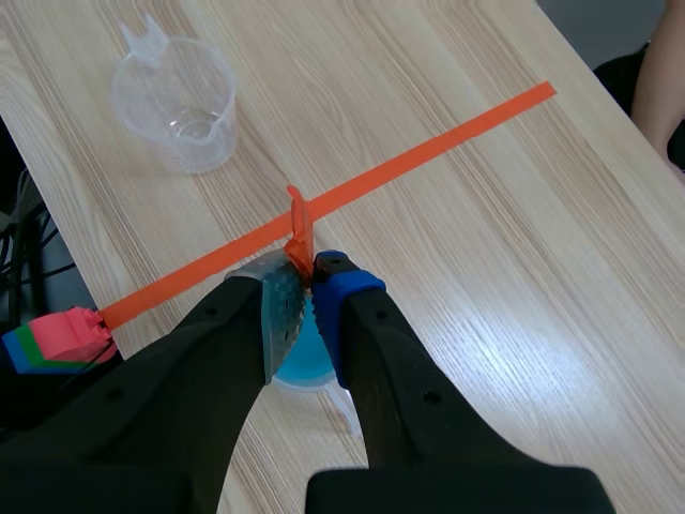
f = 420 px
Prompt: How far away from the viewer does the spot at (x=225, y=199) sit (centimetres)?
Response: 39.8 cm

Prompt: quick check: the spot at (x=349, y=251) or the spot at (x=254, y=492) closer to cam?
Response: the spot at (x=254, y=492)

Prompt: I'd like to know the distance between the spot at (x=652, y=305) and the spot at (x=349, y=251). I need it in centimetres.
Response: 32.9 cm

Prompt: Camera distance of the spot at (x=149, y=144) (centimetres)?
Response: 40.0 cm

Prompt: I'm wondering how far the spot at (x=284, y=60) is from the spot at (x=149, y=144). I need it in centimetres.
Response: 16.6 cm

